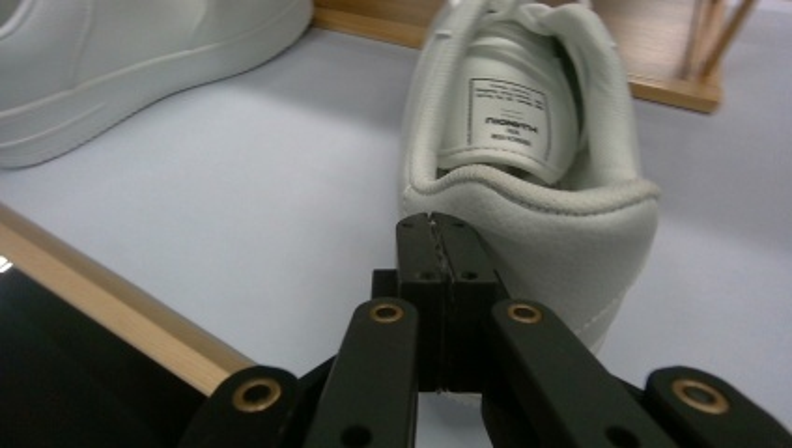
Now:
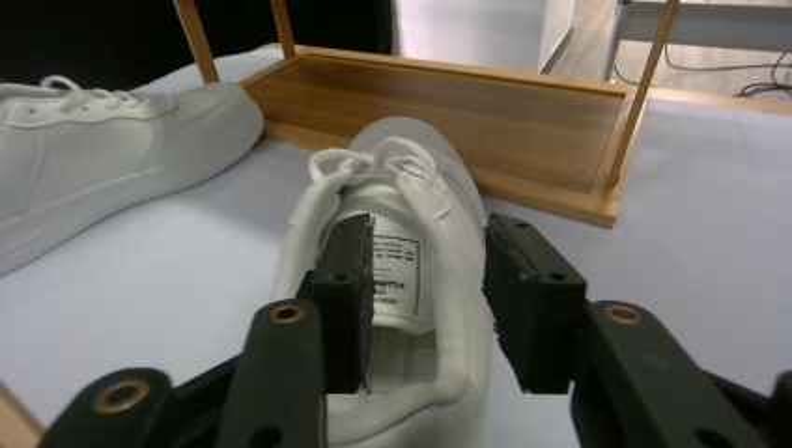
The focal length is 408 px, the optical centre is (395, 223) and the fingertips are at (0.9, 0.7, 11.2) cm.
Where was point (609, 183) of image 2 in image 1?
[707, 70]
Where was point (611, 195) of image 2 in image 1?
[710, 81]
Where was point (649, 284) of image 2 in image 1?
[760, 166]
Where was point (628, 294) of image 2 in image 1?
[740, 174]
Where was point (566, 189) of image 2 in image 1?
[657, 75]
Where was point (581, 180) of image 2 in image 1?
[671, 68]
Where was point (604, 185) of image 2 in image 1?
[701, 72]
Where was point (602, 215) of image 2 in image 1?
[702, 99]
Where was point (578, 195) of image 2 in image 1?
[672, 80]
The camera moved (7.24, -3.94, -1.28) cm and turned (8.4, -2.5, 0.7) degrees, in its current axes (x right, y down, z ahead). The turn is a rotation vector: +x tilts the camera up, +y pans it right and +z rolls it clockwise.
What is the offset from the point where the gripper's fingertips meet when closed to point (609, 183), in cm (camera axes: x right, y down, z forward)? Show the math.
Match in image 1: (707, 70)
Lens distortion: small
Corrected for the turn = (707, 70) rotated by (-8.4, 2.5, -0.7) degrees = (720, 127)
Disparity in x = 720 - 609 = 111 px
Pixels from centre = 720 - 395 = 325 px
Depth = (focal length × move right - pixels from centre × move ahead) / disparity = (408 × 7.24 - 325 × (-1.28)) / 111 = (2953.92 - (-416)) / 111 = 3369.92 / 111 = 30.4 cm
Right of the camera ≈ 16.1 cm
Down from the camera ≈ -3.0 cm
Offset = (right, down, depth) - fingertips = (16.1, -3.0, 30.4) - (0.9, 0.7, 11.2) = (15.2, -3.7, 19.2) cm
Between the fingers? no
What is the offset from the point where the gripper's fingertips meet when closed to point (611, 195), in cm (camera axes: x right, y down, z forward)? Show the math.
Match in image 1: (710, 81)
Lens distortion: small
Corrected for the turn = (710, 81) rotated by (-8.4, 2.5, -0.7) degrees = (724, 138)
Disparity in x = 724 - 611 = 113 px
Pixels from centre = 724 - 395 = 329 px
Depth = (focal length × move right - pixels from centre × move ahead) / disparity = (408 × 7.24 - 329 × (-1.28)) / 113 = (2953.92 - (-421.12)) / 113 = 3375.04 / 113 = 29.9 cm
Right of the camera ≈ 16.1 cm
Down from the camera ≈ -2.1 cm
Offset = (right, down, depth) - fingertips = (16.1, -2.1, 29.9) - (0.9, 0.7, 11.2) = (15.2, -2.8, 18.7) cm
Between the fingers? no
